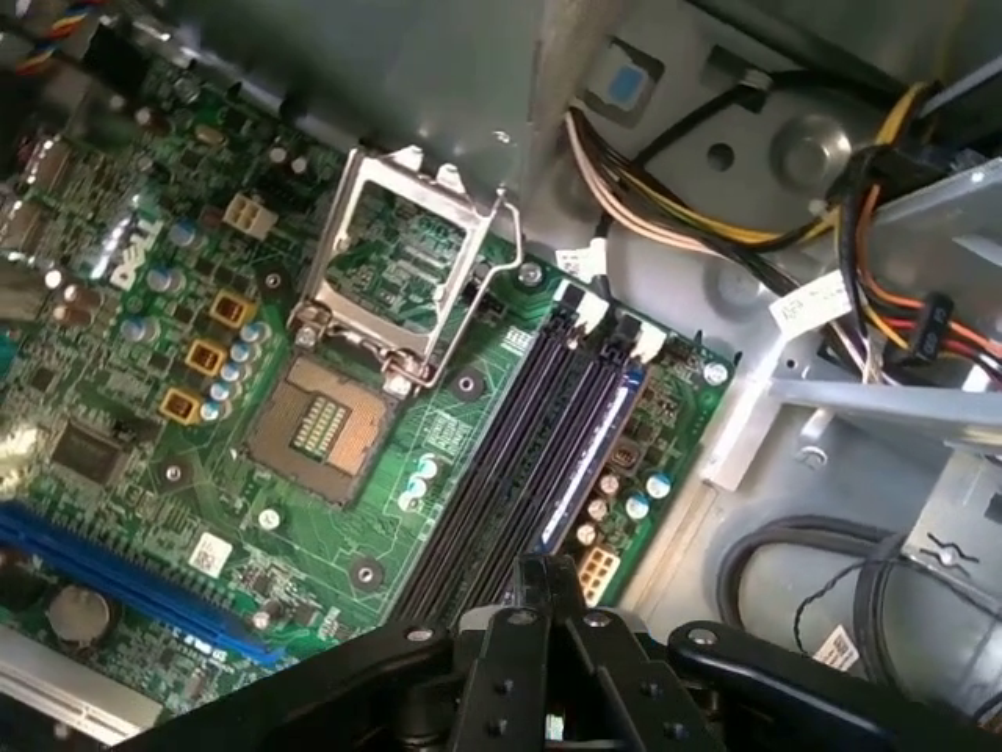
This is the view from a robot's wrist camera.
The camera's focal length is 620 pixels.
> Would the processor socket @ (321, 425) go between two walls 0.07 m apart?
Yes.
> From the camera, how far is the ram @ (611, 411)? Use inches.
The depth is 7.5 in.
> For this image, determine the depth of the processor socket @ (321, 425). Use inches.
Maybe 8.4 in.
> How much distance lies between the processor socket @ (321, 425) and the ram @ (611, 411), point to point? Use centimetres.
Approximately 9.8 cm.
